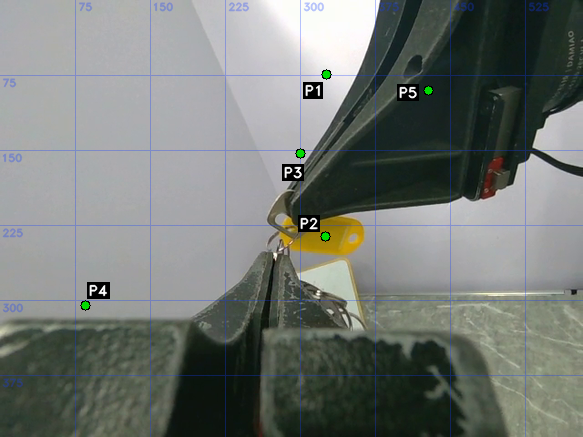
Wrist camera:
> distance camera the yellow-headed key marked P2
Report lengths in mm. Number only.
188
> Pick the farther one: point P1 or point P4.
point P1
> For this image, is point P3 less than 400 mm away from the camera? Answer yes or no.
no
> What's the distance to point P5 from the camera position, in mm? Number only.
145
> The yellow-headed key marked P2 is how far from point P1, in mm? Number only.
680
